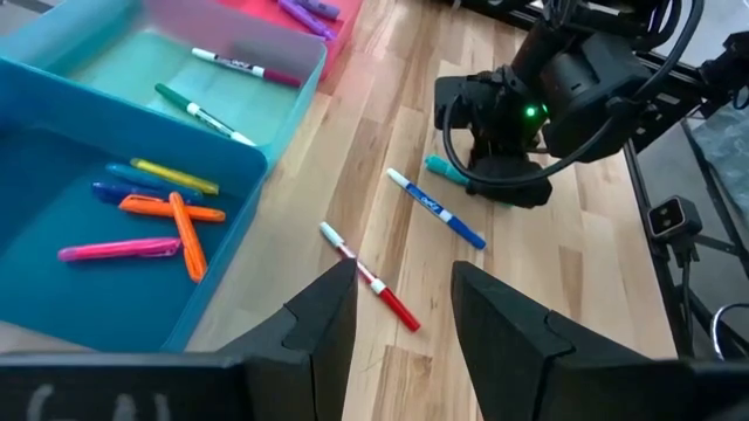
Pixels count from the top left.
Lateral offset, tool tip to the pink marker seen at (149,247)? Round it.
left 20 centimetres
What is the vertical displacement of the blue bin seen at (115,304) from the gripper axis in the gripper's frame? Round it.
down 11 centimetres
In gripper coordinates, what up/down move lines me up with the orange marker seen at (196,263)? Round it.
down 9 centimetres
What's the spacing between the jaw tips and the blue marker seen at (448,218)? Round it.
31 centimetres
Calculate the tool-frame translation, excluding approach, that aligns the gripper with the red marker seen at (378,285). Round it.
left 1 centimetre and down 13 centimetres
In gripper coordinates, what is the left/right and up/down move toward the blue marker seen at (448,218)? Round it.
right 7 centimetres / down 9 centimetres
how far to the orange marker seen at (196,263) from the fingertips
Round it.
27 centimetres
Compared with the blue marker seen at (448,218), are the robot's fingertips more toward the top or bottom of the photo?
bottom
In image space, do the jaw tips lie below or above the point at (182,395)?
above
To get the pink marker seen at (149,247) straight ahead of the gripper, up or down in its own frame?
down
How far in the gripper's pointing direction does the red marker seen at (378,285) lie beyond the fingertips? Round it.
22 centimetres
